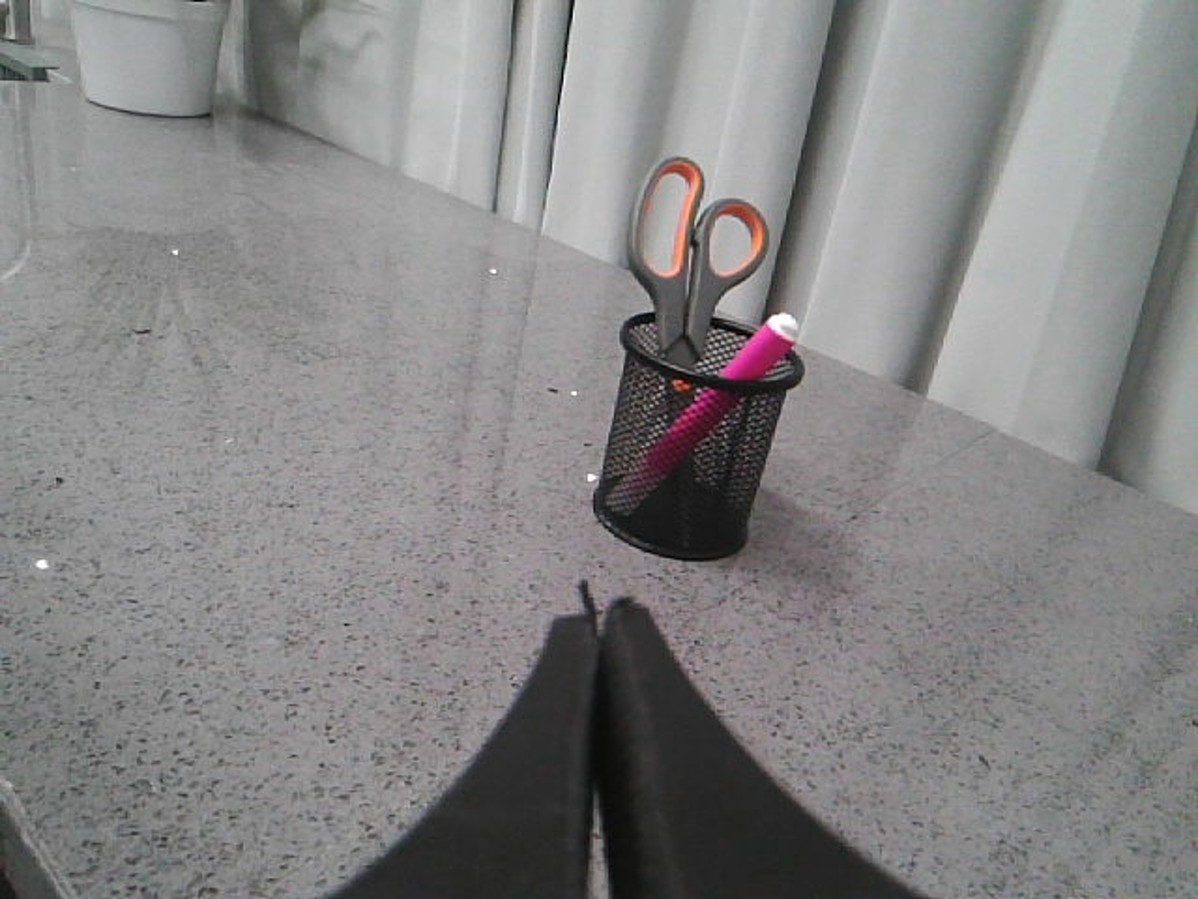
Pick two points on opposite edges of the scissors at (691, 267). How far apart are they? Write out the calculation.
Actual size ~ 5.8 cm
Endpoints: (629, 228), (725, 289)
Size in the image = sqrt((725 - 629)**2 + (289 - 228)**2) = 114 px
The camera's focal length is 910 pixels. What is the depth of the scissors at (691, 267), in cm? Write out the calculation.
Depth = focal length * actual size / size in the image = 910 * 5.8 / 114 = 46.3 cm
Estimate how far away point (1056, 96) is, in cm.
61.7
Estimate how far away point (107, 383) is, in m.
0.483
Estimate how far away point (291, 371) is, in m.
0.539
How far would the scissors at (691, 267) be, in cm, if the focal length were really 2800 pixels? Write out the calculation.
Depth = focal length * actual size / size in the image = 2800 * 5.8 / 114 = 142.5 cm
